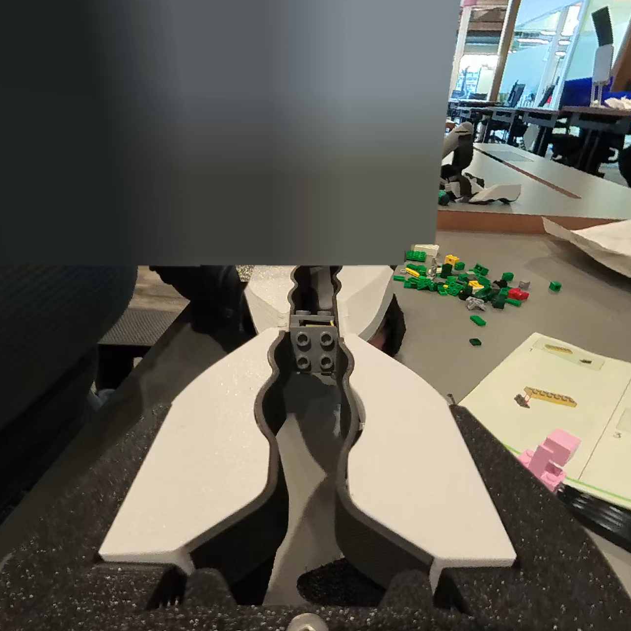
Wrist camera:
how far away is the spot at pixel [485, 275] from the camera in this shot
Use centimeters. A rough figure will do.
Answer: 51 centimeters
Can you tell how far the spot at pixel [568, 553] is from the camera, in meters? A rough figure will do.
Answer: 0.06 meters
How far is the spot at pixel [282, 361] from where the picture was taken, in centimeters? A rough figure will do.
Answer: 12 centimeters
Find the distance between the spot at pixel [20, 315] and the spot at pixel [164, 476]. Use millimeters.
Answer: 158 millimeters
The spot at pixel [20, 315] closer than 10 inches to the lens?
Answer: Yes
